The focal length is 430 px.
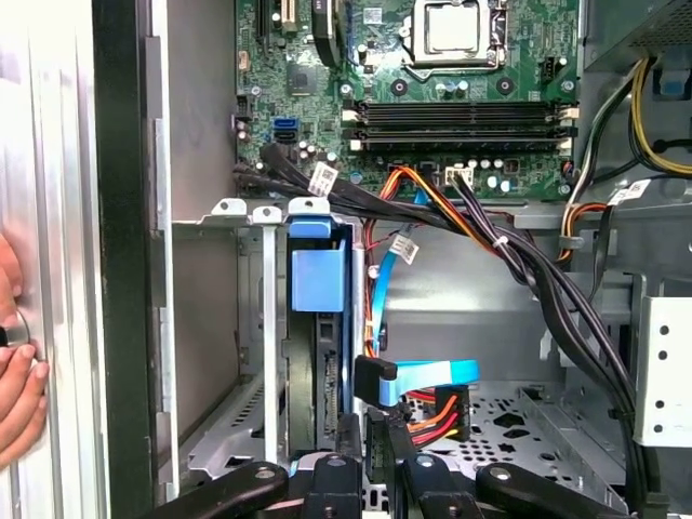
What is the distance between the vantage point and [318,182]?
0.249 m

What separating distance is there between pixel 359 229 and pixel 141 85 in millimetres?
114

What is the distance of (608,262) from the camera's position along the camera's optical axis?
0.256 metres

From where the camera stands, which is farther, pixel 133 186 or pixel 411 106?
pixel 411 106

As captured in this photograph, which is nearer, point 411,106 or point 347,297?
point 347,297

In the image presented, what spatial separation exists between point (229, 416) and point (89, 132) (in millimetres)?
261

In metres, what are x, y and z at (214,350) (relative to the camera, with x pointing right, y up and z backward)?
(-0.087, -0.057, -0.282)

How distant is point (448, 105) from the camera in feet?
0.985

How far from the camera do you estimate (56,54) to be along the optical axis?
0.342m

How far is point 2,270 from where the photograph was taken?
1.106ft

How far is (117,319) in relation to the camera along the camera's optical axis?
17.0 cm

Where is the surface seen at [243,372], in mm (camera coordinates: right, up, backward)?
(-82, -86, -340)

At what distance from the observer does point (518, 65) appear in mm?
302

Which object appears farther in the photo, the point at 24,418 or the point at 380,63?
the point at 24,418

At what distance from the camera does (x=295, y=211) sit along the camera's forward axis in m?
0.178

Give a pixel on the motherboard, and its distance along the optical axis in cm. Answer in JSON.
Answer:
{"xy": [433, 97], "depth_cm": 30.7}

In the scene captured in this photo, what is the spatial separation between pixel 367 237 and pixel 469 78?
14.5 cm

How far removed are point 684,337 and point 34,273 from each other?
0.442 m
